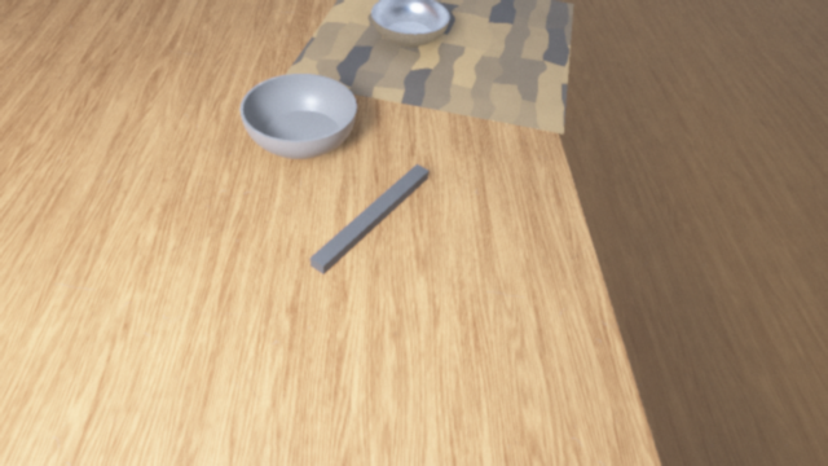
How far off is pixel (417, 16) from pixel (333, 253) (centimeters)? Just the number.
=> 45.9
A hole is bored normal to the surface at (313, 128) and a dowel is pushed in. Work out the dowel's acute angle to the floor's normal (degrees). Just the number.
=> 0
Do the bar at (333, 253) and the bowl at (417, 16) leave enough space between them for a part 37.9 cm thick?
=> Nope.
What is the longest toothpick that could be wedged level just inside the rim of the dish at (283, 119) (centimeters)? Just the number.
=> 11.7
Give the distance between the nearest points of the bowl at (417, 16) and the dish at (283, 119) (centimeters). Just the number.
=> 14.8
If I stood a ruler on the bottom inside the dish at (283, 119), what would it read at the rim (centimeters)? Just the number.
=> 3.7
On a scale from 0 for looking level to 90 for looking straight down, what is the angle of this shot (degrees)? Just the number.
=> 48
